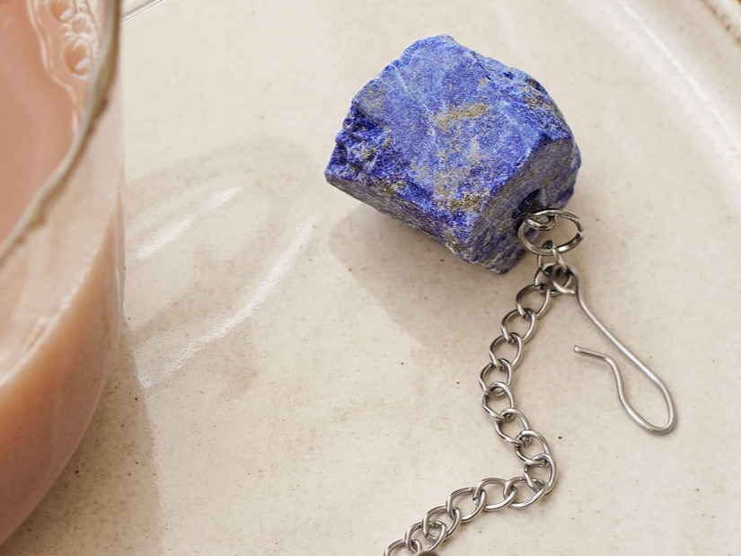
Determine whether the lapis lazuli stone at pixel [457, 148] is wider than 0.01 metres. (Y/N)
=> Y
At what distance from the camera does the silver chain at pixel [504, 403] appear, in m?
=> 0.28
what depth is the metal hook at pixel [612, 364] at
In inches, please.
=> 11
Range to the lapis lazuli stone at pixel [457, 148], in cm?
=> 28
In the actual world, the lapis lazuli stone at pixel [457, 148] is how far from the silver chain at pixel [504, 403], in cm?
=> 3
